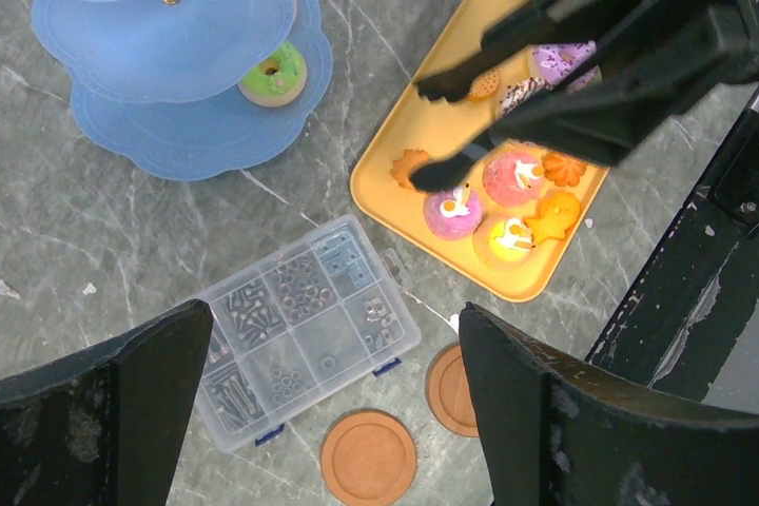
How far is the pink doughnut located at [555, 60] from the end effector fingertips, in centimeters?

It's 42.8cm.

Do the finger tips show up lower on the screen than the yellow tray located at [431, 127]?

Yes.

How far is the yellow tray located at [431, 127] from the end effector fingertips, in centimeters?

It's 36.5cm.

